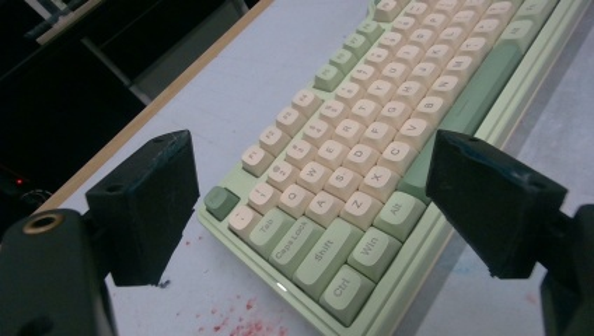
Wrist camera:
The Ctrl key @ column 343, row 298 has a width of 1.7 centimetres.
